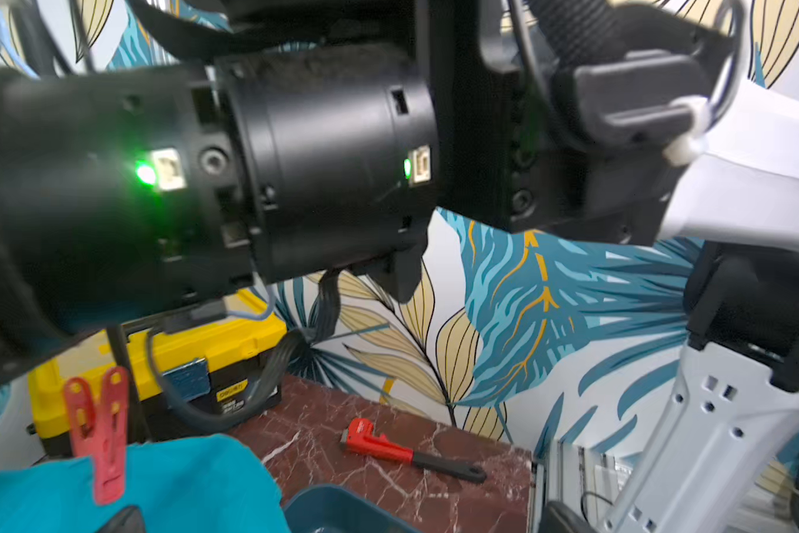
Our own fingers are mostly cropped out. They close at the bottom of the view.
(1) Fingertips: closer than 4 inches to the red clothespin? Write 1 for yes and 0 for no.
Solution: 0
